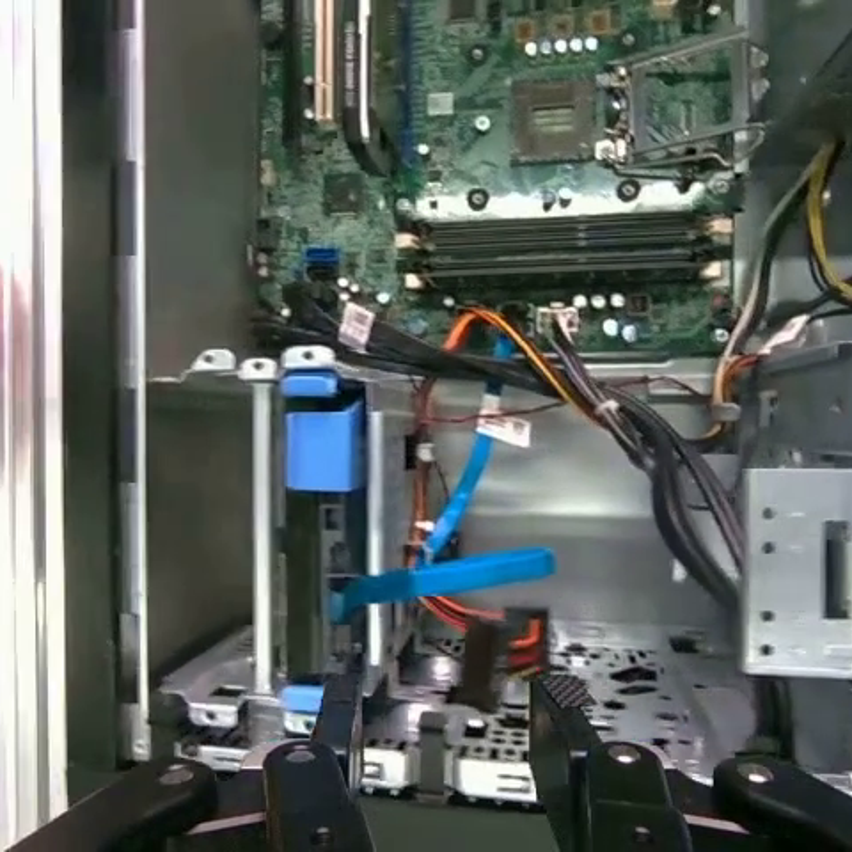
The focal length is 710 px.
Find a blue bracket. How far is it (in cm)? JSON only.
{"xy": [512, 567], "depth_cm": 21.4}
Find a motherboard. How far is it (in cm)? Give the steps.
Position in the image: (524, 158)
Opposite edges: (260, 166), (741, 181)
Apparent size = √((741 − 260)² + (181 − 166)²) = 481 px
Actual size ≈ 24.9 cm
Depth = focal length × actual size / apparent size = 710 × 24.9 / 481 = 36.8 cm
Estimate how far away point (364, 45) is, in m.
0.304
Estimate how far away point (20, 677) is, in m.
0.441
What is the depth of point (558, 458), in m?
0.376
